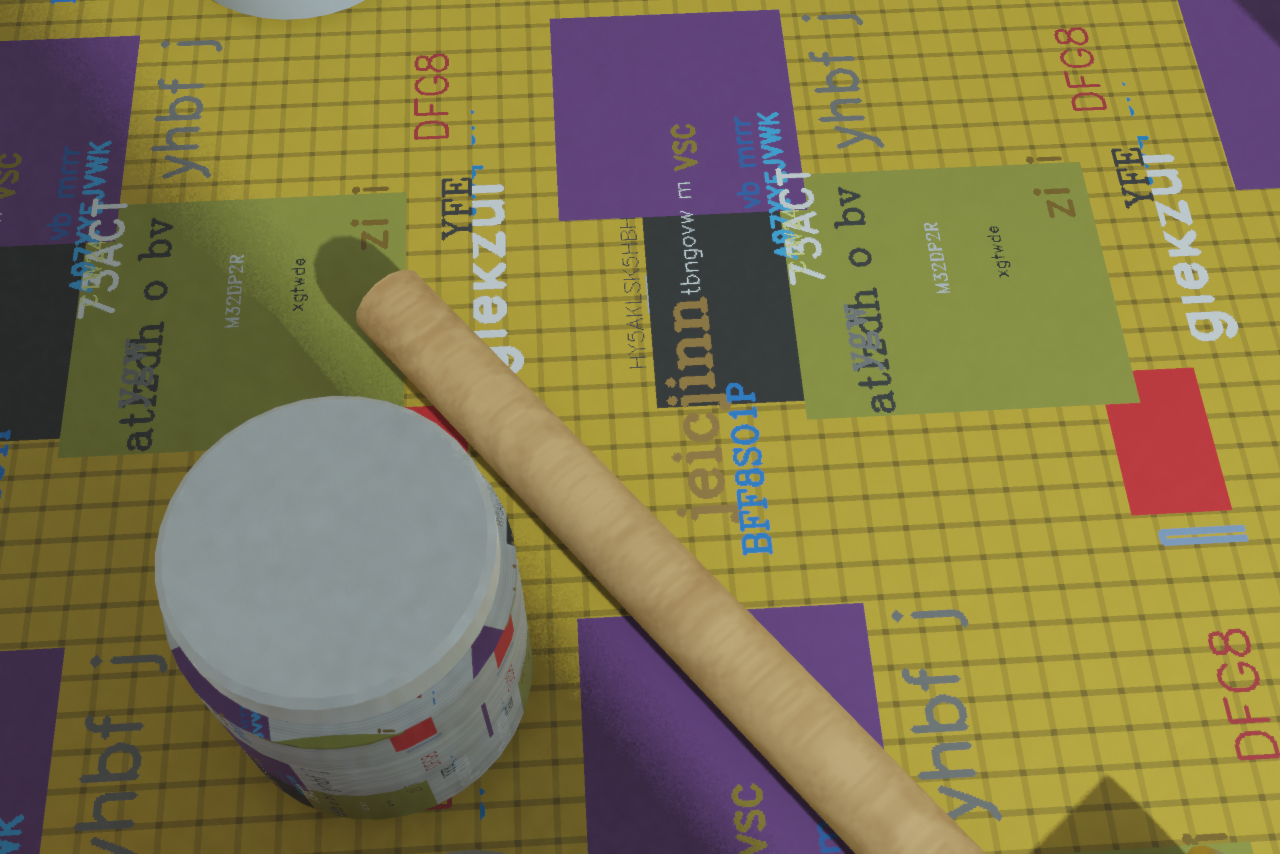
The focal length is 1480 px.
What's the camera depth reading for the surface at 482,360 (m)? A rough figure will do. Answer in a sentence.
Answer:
It's about 0.44 m away.
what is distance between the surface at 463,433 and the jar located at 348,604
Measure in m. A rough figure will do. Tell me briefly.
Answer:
roughly 0.12 m
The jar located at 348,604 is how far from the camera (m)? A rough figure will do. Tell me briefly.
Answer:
Depth: 0.33 m.
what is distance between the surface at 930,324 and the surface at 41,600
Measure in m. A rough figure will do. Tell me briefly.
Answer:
Looks like 0.28 m.
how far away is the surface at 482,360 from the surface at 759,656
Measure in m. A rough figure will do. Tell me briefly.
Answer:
Somewhere around 0.12 m.
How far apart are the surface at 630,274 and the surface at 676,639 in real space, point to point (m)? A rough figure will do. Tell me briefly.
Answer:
0.14 m or so.
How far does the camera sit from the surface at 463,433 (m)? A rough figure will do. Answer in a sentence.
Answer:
The depth is 0.44 m.
